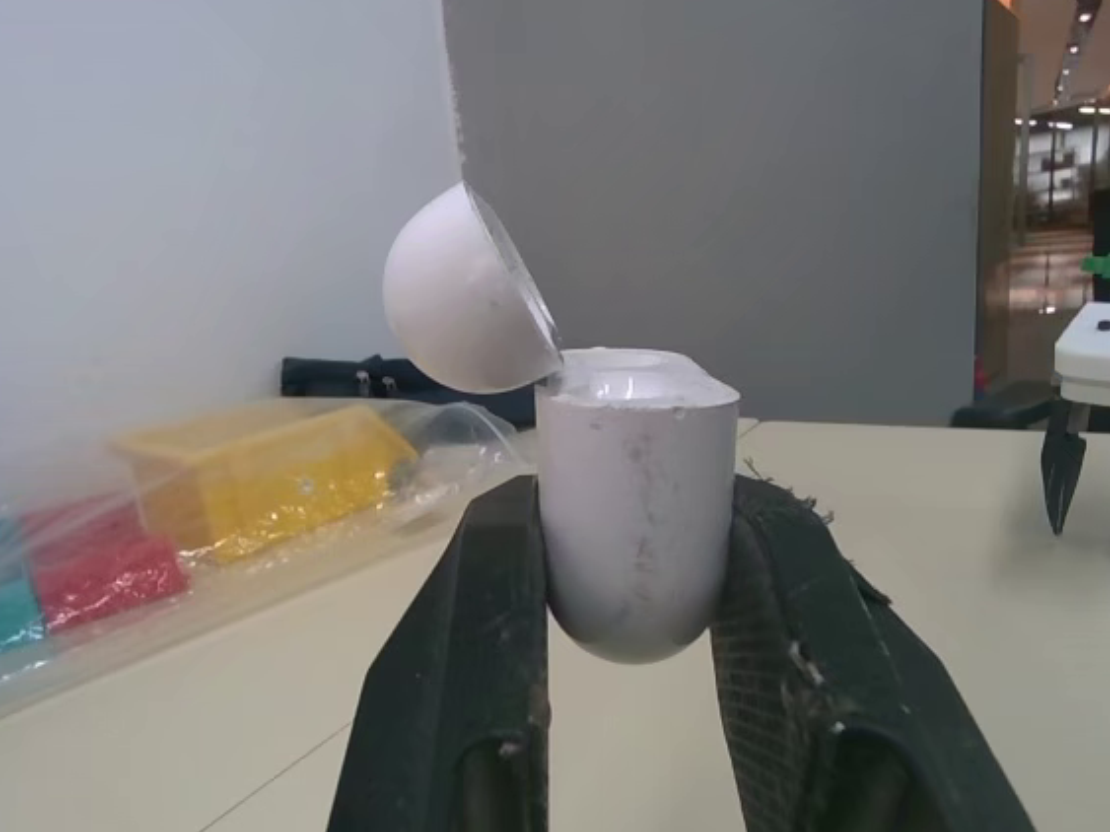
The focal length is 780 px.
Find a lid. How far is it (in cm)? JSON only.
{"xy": [468, 314], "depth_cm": 7.8}
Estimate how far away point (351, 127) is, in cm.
81.7
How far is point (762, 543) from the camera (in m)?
0.076
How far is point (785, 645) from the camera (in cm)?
6.5
